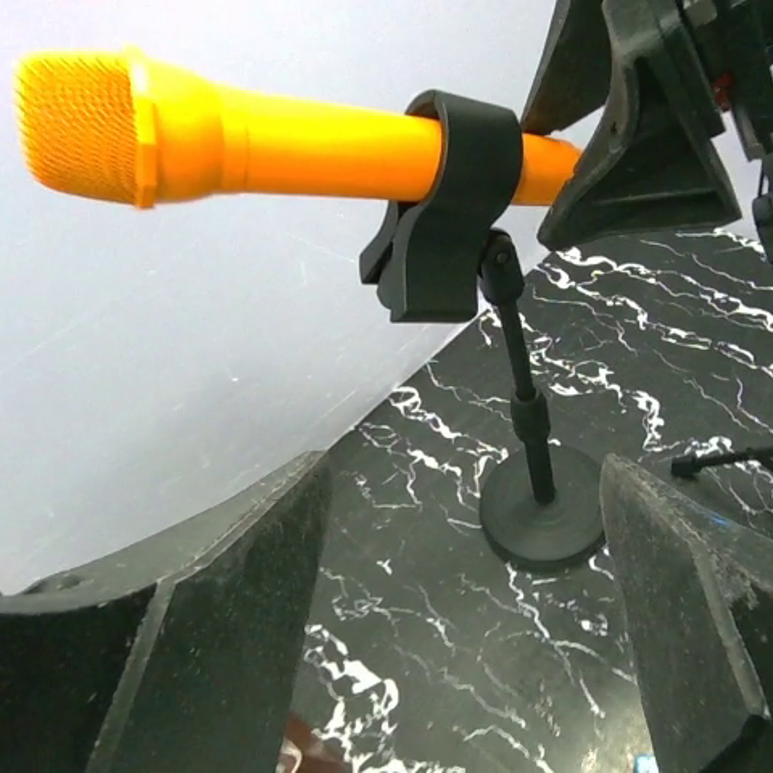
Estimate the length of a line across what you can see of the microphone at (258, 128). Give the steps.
Actual size ~ 13.6 cm
Endpoints: (20, 128), (440, 128)
Size in the image = 440 - 20 = 420 px
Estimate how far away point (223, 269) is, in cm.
44.6
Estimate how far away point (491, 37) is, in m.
0.529
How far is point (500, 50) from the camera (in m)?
0.541
